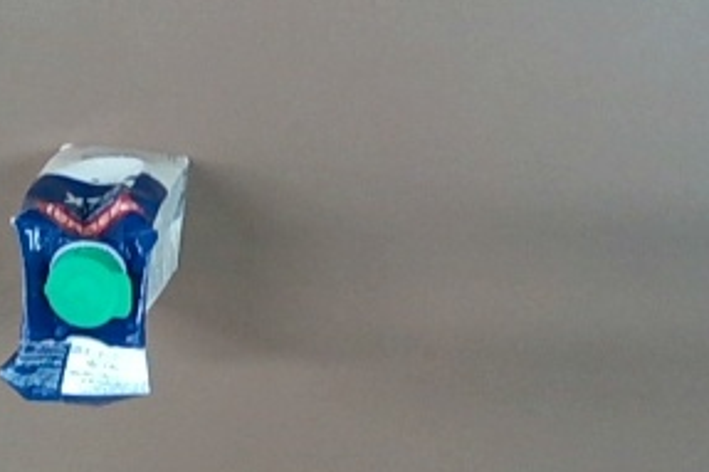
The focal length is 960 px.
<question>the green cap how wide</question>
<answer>~0.034 metres</answer>
